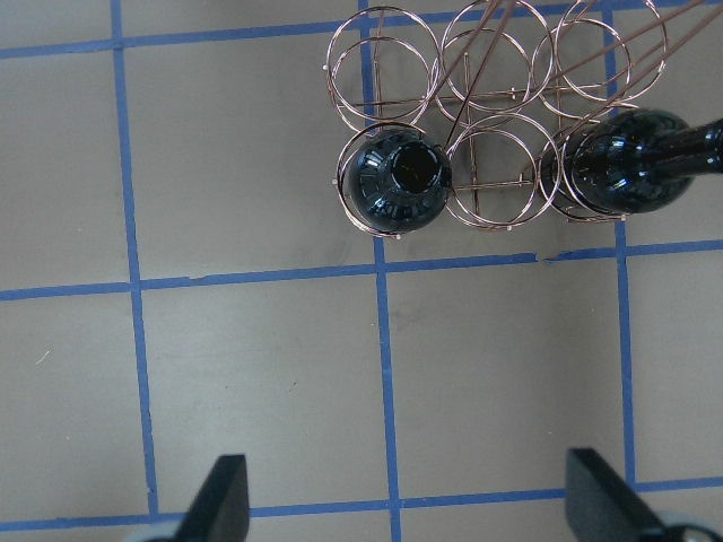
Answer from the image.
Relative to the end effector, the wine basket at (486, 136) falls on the right.
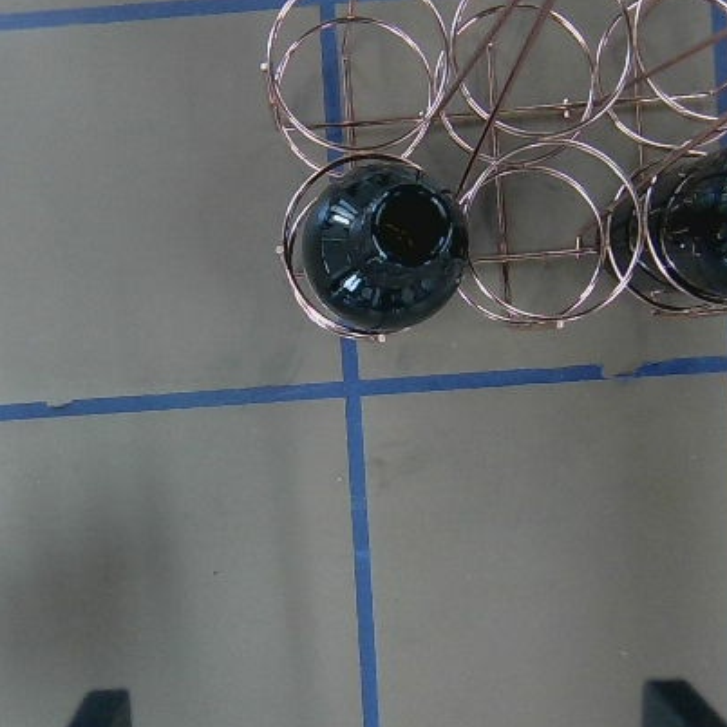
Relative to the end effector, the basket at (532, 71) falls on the right.
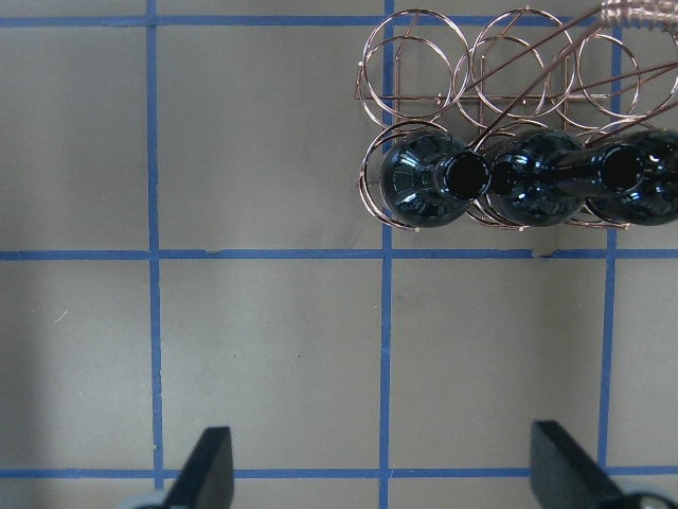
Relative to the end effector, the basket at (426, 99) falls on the right.
